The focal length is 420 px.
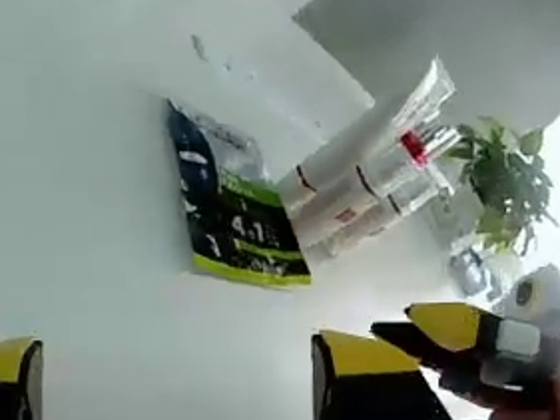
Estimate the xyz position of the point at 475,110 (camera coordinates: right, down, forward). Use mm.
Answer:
(1286, -571, 2455)

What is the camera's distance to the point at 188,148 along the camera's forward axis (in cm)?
29.9

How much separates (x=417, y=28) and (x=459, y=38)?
1.139 ft

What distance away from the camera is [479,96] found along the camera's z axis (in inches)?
96.45

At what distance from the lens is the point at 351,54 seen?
10.051 ft

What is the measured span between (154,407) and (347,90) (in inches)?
39.22

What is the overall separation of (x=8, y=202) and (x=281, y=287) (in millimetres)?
203

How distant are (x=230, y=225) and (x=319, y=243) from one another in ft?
0.445

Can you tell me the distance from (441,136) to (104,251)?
0.974 feet

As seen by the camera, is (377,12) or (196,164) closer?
(196,164)

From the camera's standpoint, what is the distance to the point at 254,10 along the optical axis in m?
0.787

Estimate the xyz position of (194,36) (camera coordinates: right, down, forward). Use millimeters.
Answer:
(-93, -199, 448)

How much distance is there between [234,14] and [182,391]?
616mm

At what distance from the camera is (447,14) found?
2.650 metres

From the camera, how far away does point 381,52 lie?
2925 millimetres

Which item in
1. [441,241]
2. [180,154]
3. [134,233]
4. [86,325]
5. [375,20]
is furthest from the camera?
[375,20]

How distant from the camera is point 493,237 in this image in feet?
3.222

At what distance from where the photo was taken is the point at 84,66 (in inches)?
10.18

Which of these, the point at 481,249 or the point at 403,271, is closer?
the point at 403,271

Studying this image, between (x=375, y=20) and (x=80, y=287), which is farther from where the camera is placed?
(x=375, y=20)

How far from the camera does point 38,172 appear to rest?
0.186 m

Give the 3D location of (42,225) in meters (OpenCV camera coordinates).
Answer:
(-0.109, 0.010, 0.174)

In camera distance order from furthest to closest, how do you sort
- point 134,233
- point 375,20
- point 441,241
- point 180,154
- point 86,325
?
1. point 375,20
2. point 441,241
3. point 180,154
4. point 134,233
5. point 86,325
